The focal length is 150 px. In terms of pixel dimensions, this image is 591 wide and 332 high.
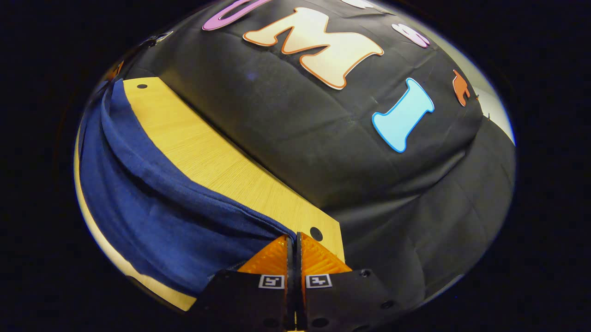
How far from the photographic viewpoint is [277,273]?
0.069 m

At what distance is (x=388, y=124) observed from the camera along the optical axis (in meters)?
0.329

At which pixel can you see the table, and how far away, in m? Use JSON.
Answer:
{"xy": [208, 152], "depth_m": 0.323}

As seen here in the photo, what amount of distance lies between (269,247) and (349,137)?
349 mm

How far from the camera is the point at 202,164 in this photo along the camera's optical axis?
28.7 cm

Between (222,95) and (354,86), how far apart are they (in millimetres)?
346

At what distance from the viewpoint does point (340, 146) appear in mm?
378

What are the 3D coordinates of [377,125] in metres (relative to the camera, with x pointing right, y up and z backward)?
(0.220, 0.134, -0.335)

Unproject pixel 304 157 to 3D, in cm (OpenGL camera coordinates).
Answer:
(2.3, 3.6, -40.7)

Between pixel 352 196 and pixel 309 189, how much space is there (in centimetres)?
16.0

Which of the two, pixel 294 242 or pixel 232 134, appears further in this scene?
pixel 232 134

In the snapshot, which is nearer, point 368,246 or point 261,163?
point 261,163

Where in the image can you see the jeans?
(152,207)

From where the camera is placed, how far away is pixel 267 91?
30.8cm

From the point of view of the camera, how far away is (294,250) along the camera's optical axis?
0.109m

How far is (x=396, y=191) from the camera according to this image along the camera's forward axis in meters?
0.471

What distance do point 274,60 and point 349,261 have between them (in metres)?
0.983

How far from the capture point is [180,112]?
0.311 metres
